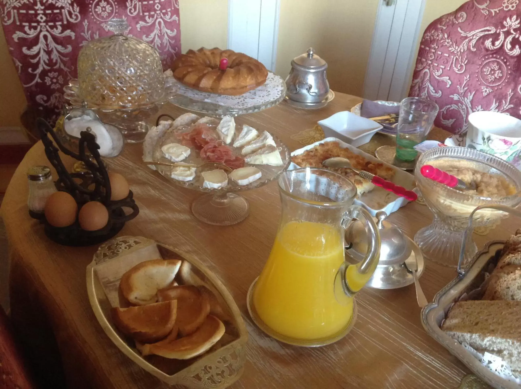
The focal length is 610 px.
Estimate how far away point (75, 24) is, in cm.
167.8
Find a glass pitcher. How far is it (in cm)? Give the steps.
Pixel: (312, 260)
Edges: (300, 342), (328, 170)
Size in the image = sqrt((328 - 300)^2 + (342 - 170)^2) = 174 px
Physical size ≈ 25.1 cm
Depth = focal length * physical size / size in the image = 610 * 25.1 / 174 = 88.0 cm
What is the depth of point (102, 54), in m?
1.337
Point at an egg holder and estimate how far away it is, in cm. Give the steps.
Pixel: (83, 189)
Edges: (41, 118), (103, 240)
Size in the image = sqrt((103 - 41)^2 + (240 - 118)^2) = 137 px
Physical size ≈ 23.1 cm
Depth = focal length * physical size / size in the image = 610 * 23.1 / 137 = 102.9 cm
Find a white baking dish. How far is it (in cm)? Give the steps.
Pixel: (377, 192)
Edges: (306, 146), (408, 202)
Size in the image = sqrt((408 - 306)^2 + (202 - 146)^2) = 116 px
Physical size ≈ 22.9 cm
Depth = focal length * physical size / size in the image = 610 * 22.9 / 116 = 120.4 cm
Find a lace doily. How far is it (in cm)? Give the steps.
Pixel: (239, 101)
Edges: (171, 100), (285, 92)
Size in the image = sqrt((285 - 171)^2 + (100 - 92)^2) = 114 px
Physical size ≈ 26.8 cm
Depth = focal length * physical size / size in the image = 610 * 26.8 / 114 = 143.4 cm
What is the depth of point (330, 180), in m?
0.902
